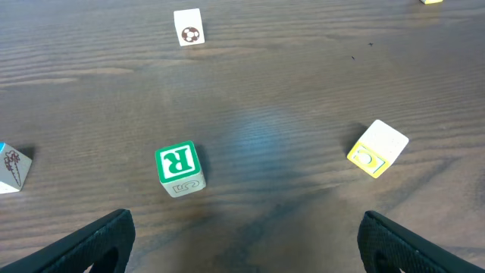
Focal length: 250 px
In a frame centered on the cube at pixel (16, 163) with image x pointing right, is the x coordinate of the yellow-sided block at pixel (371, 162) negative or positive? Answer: positive
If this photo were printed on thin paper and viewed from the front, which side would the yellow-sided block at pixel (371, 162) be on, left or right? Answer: right
